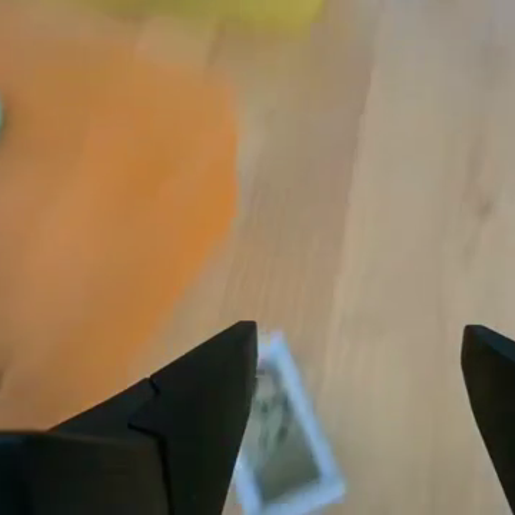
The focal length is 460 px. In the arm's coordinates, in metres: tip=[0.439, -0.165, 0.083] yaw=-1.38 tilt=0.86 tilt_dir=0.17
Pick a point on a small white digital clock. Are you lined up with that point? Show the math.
Small white digital clock: at (281, 439)
Where the gripper would land, going straight down: (335, 416)
Gap right in the picture ≈ -0.021 m
Gap up in the picture ≈ -0.010 m
Picture right, in the arm's axes = (cos(yaw), sin(yaw)) = (cos(-1.38), sin(-1.38)) = (0.190, -0.982)
Picture up, in the arm's axes = (-sin(yaw), cos(yaw)) = (0.982, 0.190)
Move = gap right × picture right + gap up × picture up = -0.021 × (0.190, -0.982) + (-0.010) × (0.982, 0.190) = (-0.014, 0.019) m
New position = tip + move = (0.439, -0.165) + (-0.014, 0.019) = (0.425, -0.146) m
Distance to move = √((-0.014)² + 0.019²) = 0.024 m
Lined up (within 0.02 m)? 0.024 ≥ 0.02, so no
